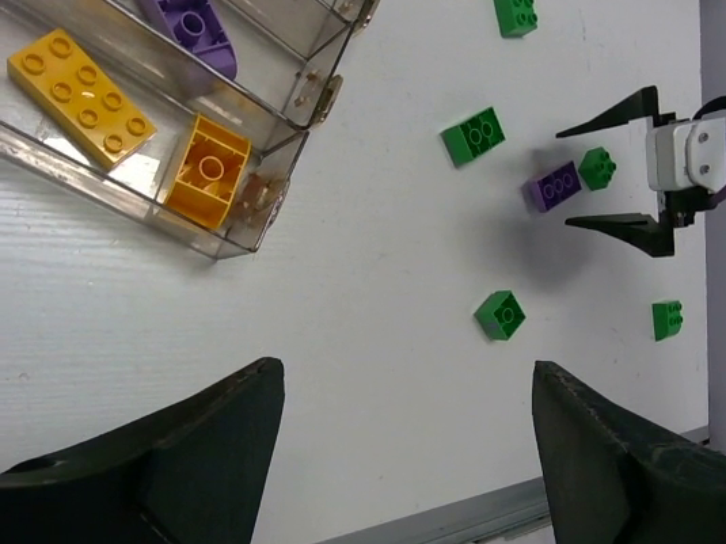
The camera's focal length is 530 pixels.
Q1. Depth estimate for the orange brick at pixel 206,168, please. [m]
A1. 0.302 m

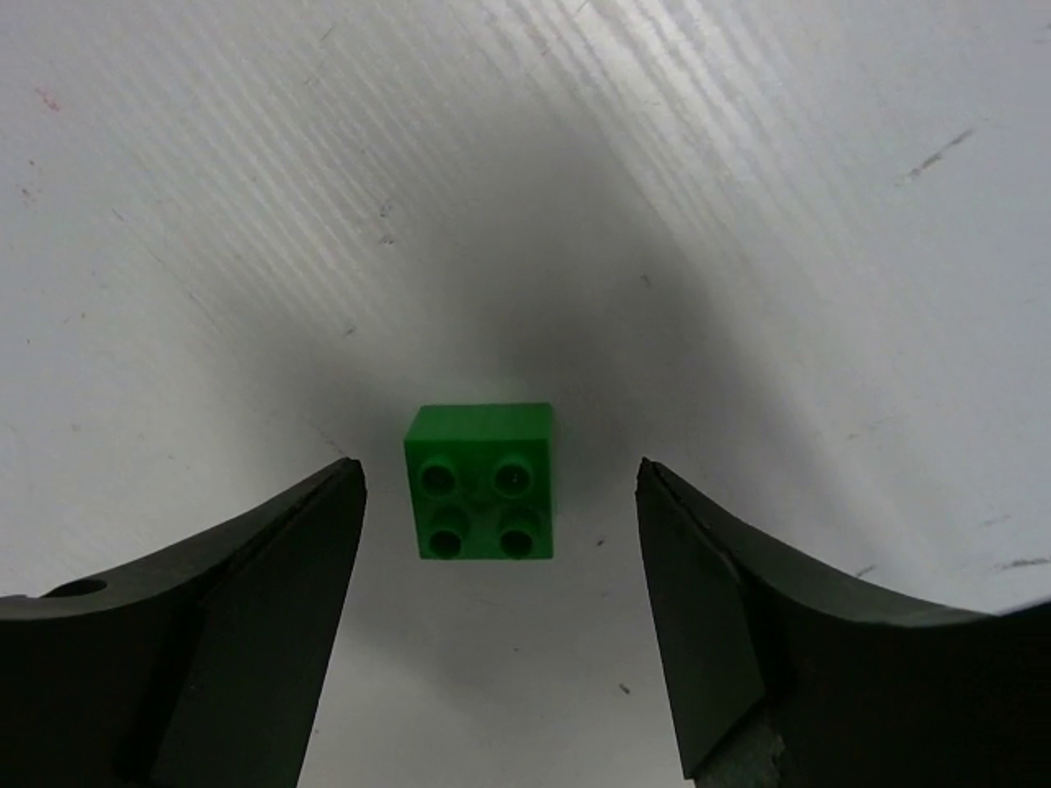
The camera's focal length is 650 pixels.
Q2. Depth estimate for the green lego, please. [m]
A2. 0.142 m

